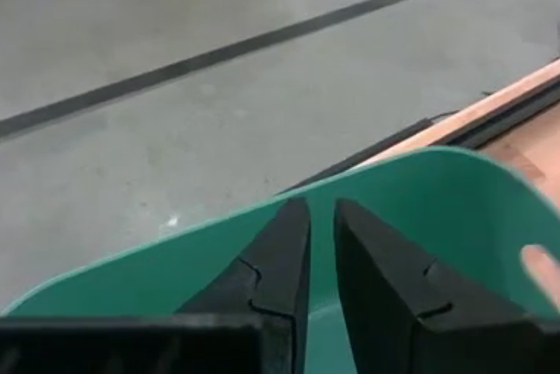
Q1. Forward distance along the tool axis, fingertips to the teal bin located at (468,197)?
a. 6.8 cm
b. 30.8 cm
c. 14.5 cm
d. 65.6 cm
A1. c

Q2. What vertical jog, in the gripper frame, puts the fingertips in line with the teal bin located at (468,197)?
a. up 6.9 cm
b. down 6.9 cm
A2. b

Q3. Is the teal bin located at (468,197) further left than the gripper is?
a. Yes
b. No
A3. b

